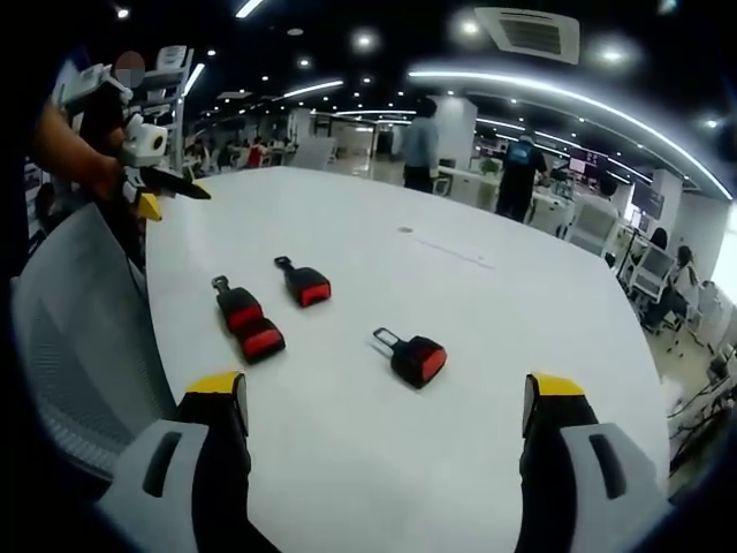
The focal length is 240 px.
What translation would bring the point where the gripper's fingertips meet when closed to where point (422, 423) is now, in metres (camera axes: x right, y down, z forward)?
(0.039, 0.081, 0.070)

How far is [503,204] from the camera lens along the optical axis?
2.460 metres

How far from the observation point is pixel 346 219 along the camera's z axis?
27.29 inches

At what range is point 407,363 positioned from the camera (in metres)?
0.234

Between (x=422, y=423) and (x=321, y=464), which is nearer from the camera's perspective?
(x=321, y=464)

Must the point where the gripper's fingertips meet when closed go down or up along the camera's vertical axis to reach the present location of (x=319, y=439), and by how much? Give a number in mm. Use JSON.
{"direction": "down", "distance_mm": 85}

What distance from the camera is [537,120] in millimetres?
3750

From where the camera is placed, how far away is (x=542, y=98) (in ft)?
10.020

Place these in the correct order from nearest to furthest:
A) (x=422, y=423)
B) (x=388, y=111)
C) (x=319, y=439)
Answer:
(x=319, y=439) → (x=422, y=423) → (x=388, y=111)

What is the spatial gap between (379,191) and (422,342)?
98.4 centimetres

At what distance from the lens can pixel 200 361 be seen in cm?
21.6

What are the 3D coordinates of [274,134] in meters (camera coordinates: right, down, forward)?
(-2.680, -3.633, 5.265)

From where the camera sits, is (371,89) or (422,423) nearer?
(422,423)

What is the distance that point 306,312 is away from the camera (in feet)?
1.063

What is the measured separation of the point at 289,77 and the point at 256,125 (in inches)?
60.70

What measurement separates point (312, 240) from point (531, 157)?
2.814 m

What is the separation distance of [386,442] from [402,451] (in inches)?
0.64

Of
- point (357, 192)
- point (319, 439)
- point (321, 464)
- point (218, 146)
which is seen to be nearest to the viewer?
point (321, 464)

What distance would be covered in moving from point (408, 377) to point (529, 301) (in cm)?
31.1

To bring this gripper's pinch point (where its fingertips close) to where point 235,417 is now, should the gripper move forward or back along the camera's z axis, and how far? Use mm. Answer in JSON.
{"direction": "back", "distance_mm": 57}

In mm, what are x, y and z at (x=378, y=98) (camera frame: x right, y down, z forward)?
(45, -4366, 4997)

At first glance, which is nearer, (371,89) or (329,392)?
(329,392)

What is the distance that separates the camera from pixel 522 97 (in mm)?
3325

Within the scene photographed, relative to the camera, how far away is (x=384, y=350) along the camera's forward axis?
278 mm

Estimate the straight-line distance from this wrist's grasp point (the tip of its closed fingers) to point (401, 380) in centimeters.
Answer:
13.0

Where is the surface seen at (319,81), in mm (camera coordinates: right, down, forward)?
(-1385, -4648, 4462)

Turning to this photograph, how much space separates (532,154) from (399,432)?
3.058 m
